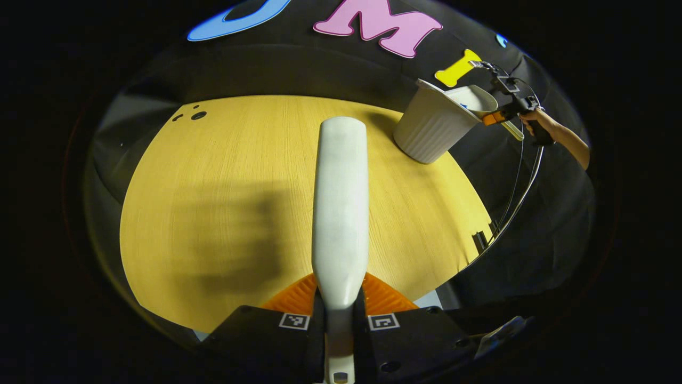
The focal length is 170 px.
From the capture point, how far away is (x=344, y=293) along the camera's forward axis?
0.299 ft

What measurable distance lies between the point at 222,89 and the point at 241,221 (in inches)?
21.47

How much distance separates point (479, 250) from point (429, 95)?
488 millimetres

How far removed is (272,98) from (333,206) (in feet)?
1.89

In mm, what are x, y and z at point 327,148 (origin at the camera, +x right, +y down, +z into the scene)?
(-9, -41, 124)

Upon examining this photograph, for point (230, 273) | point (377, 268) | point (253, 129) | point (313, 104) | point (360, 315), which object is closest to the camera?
point (360, 315)

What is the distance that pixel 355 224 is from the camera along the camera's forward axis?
0.11 metres

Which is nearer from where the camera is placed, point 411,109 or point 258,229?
point 258,229

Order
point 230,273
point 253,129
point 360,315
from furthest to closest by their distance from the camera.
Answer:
point 253,129 > point 230,273 > point 360,315

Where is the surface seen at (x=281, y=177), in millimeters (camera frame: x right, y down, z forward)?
(-111, -39, 305)

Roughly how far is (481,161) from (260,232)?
0.96 m

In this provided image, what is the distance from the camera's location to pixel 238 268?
0.640 feet

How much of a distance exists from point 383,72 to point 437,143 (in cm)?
35.6

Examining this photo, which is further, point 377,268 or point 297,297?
point 377,268

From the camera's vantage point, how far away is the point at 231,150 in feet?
1.00

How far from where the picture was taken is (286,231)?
0.25 meters

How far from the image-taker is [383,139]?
49.1 centimetres

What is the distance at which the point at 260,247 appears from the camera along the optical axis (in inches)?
8.86

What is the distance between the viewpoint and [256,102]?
436mm

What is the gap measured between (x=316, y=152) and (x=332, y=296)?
0.34 meters

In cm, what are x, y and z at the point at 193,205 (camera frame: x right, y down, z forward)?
(-25.7, 2.0, 21.7)

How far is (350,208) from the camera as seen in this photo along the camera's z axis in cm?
10.9
